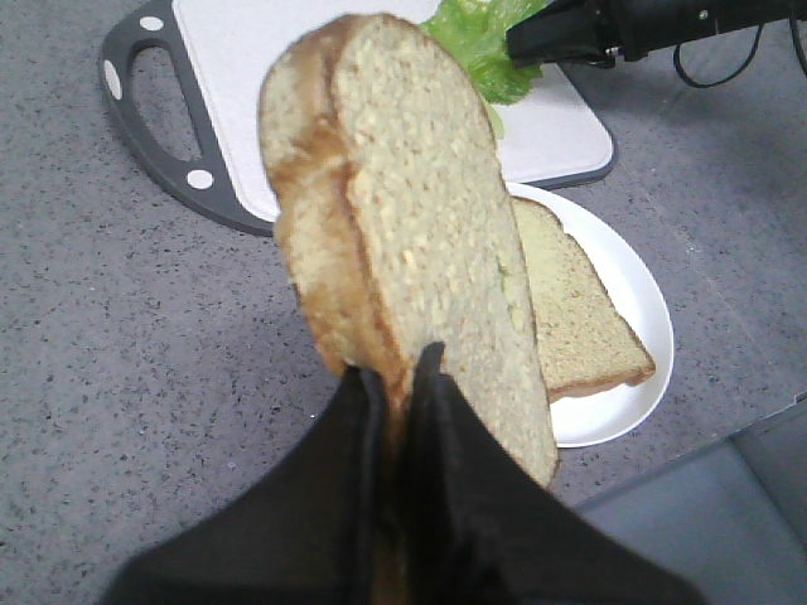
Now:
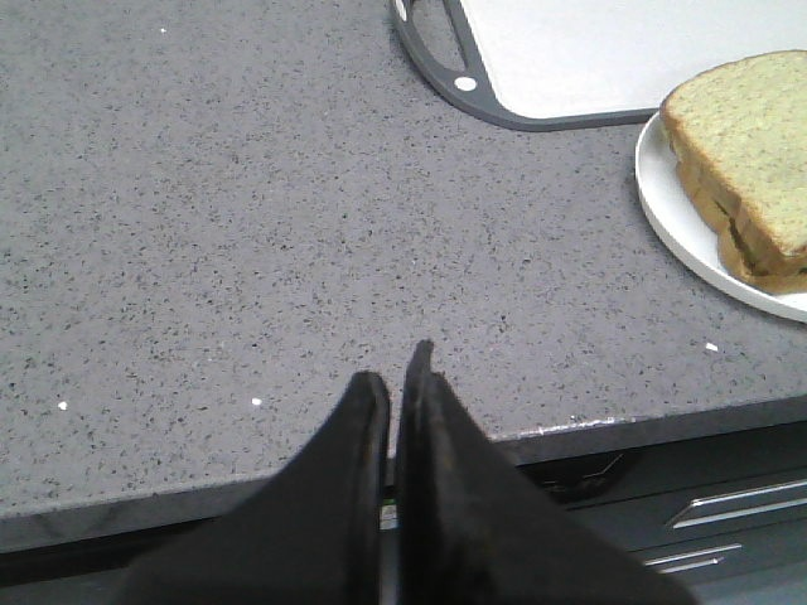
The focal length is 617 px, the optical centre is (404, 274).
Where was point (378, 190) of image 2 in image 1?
[94, 335]
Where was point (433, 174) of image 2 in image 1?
[164, 304]
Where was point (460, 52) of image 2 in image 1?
[194, 131]
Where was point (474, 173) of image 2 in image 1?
[215, 298]
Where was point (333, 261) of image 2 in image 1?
[36, 448]
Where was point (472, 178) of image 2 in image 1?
[212, 305]
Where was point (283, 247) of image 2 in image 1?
out of view
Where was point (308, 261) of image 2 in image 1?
[1, 453]
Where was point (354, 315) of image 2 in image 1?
[67, 523]
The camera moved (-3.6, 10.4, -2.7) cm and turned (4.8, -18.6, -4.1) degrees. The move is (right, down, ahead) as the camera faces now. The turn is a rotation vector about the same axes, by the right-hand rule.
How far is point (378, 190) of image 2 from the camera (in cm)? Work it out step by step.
Same point in image 1: (94, 335)
Lens distortion: small
Without the rotation = (94, 335) rotated by (-4.8, 18.6, 4.1) degrees = (310, 366)
Parallax in y = 366 − 190 = 176 px
Pixels from centre = 366 − 274 = 92 px
Depth = (focal length × move down − pixels from centre × move ahead) ÷ parallax = (617 × 10.4 − 92 × (-2.7)) ÷ 176 = (6416.8 − (-248.4)) ÷ 176 = 6665.2 ÷ 176 = 37.9 cm
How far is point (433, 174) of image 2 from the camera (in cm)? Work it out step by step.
Same point in image 1: (164, 304)
Lens distortion: small
Without the rotation = (164, 304) rotated by (-4.8, 18.6, 4.1) degrees = (371, 343)
Parallax in y = 343 − 174 = 169 px
Pixels from centre = 343 − 274 = 69 px
Depth = (focal length × move down − pixels from centre × move ahead) ÷ parallax = (617 × 10.4 − 69 × (-2.7)) ÷ 169 = (6416.8 − (-186.3)) ÷ 169 = 6603.1 ÷ 169 = 39.1 cm
